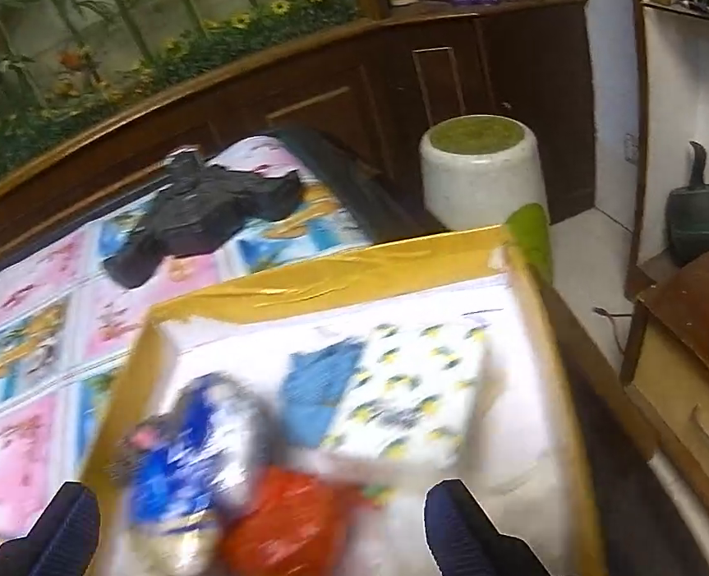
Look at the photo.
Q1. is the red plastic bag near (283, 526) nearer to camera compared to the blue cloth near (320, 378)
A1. Yep

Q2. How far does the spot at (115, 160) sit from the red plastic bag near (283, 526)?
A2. About 121 centimetres.

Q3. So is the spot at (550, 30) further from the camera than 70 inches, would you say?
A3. Nope

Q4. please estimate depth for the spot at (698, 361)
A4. The spot at (698, 361) sits about 80 centimetres away.

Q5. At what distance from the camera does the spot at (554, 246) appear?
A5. Depth: 161 centimetres.

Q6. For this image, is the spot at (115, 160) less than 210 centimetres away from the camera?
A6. Yep

